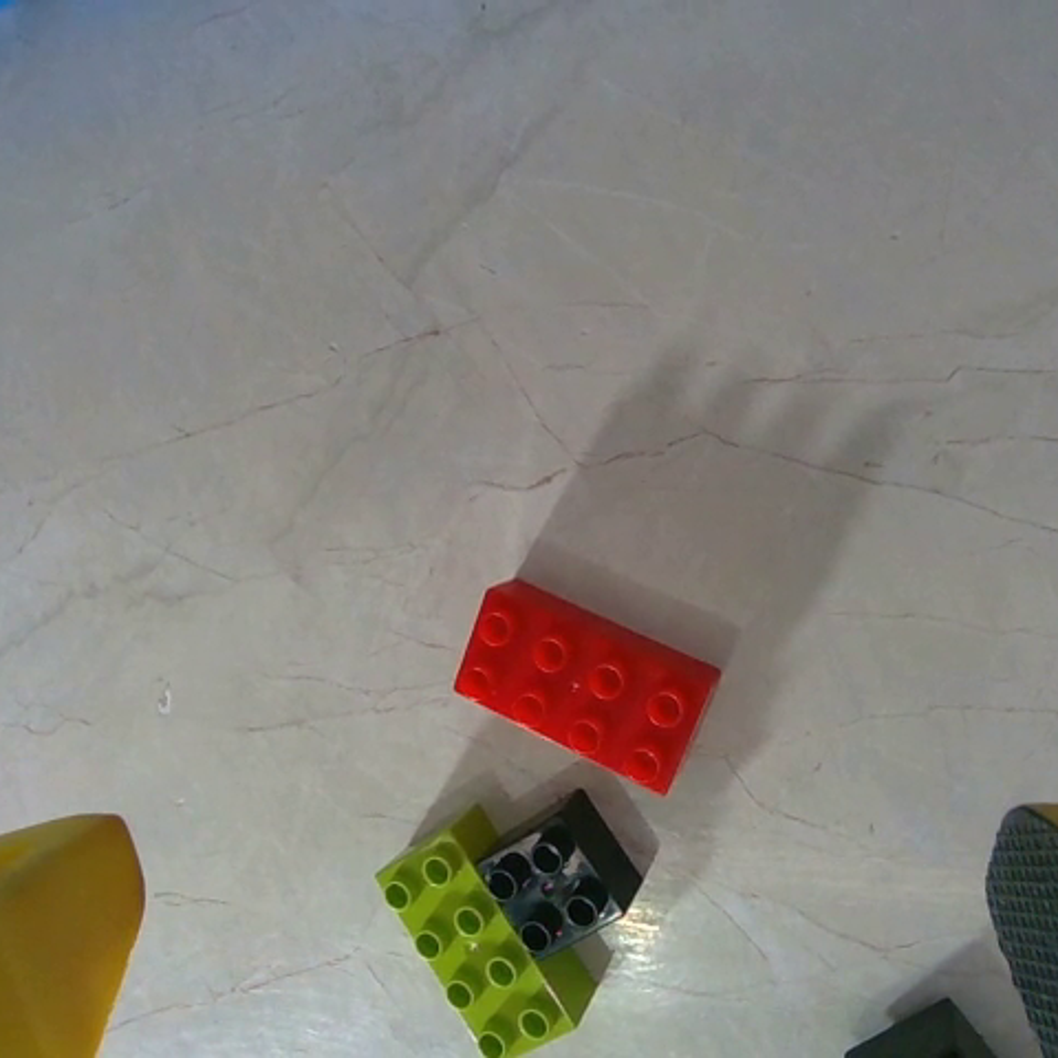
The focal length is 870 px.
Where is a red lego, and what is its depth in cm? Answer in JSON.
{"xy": [598, 688], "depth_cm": 21.8}
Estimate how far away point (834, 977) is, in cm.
22.7
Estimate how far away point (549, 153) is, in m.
0.233
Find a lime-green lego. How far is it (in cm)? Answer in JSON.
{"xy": [514, 1001], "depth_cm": 23.8}
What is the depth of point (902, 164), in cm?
20.4
